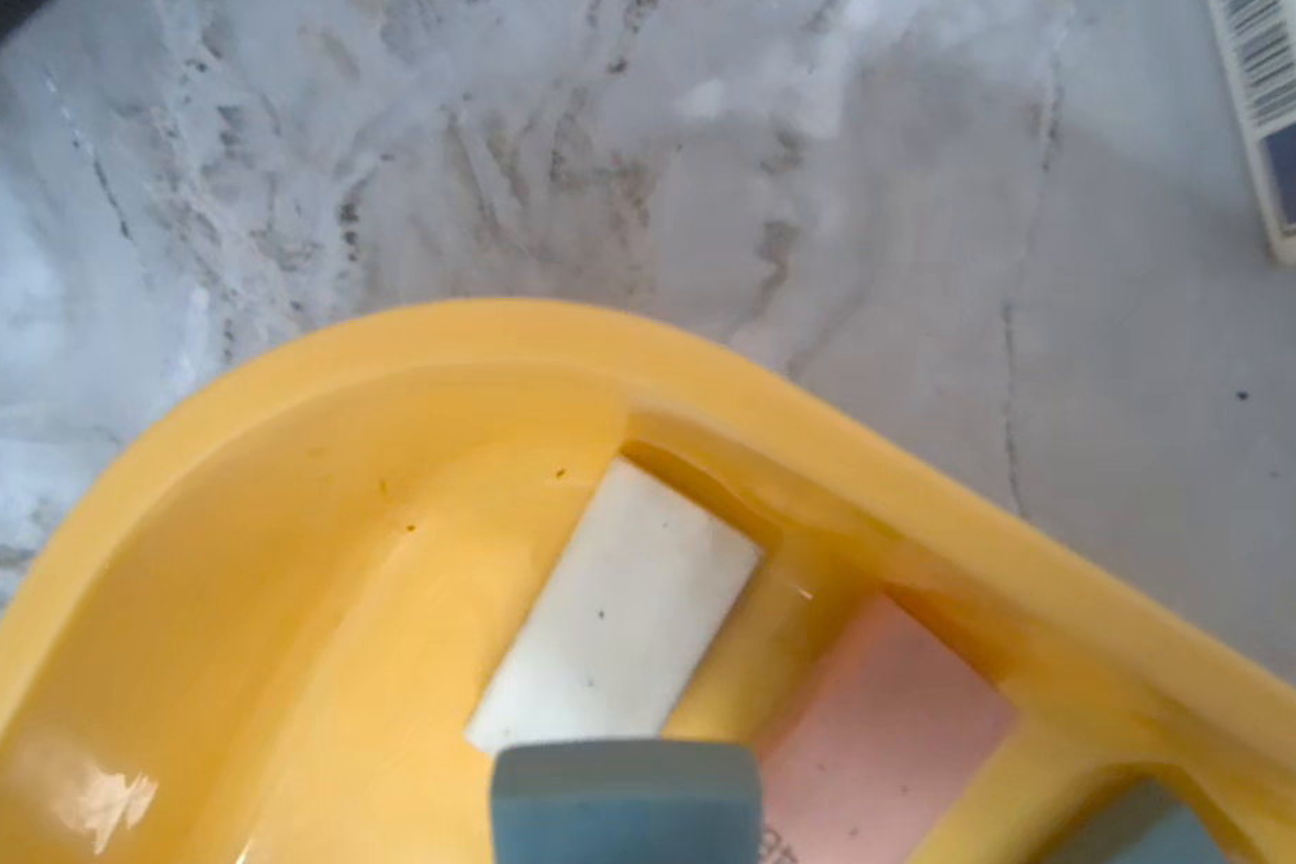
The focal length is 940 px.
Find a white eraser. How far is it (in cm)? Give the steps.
Position in the image: (615, 627)
Edge pixels: (539, 596), (689, 683)
Size in the image = √((689 - 539)² + (683 - 596)²) = 173 px
Actual size ≈ 2.4 cm
Depth = focal length · actual size / size in the image = 940 · 2.4 / 173 = 13.0 cm
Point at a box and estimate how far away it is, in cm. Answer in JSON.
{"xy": [66, 636], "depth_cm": 8.3}
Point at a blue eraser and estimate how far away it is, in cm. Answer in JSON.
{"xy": [622, 838], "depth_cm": 8.2}
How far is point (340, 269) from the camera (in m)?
0.147
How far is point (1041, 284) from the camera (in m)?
0.142
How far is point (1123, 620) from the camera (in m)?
0.080
